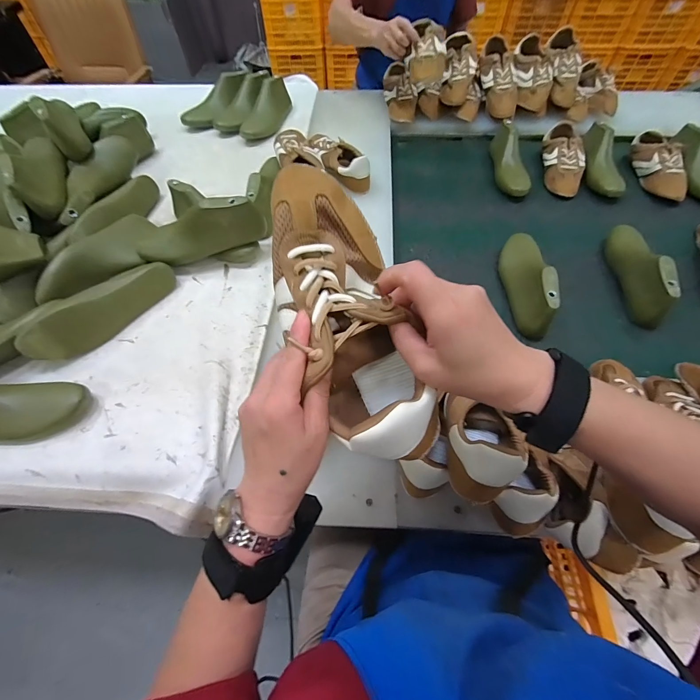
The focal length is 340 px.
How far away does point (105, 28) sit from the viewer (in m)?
1.662

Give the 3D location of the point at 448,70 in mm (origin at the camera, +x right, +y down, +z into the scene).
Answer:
(292, -828, 1006)

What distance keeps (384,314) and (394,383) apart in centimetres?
8.5

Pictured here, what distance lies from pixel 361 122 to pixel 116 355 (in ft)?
3.082

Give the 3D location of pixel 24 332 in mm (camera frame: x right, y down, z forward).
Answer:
(-513, -27, 534)

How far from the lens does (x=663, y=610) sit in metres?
0.710

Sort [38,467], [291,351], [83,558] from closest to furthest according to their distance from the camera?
[291,351] < [38,467] < [83,558]

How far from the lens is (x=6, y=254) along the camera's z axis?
1.839ft

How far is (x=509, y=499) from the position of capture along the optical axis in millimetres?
396

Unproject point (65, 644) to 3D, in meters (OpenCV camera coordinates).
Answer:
(-0.906, 0.938, 1.081)

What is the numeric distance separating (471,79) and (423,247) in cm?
63.5

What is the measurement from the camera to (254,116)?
0.964 metres

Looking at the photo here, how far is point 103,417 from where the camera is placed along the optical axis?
0.538 metres

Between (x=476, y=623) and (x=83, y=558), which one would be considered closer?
(x=476, y=623)

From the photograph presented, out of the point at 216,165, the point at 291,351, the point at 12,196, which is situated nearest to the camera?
the point at 291,351

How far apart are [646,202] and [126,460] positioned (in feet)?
4.228

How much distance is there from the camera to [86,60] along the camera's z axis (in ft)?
5.673

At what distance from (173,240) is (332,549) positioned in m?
0.626

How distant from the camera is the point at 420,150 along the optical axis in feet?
3.386

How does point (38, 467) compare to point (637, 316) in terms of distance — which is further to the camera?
point (637, 316)

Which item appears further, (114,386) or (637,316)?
(637,316)

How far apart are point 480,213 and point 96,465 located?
939 millimetres

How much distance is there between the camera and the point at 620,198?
2.883 ft
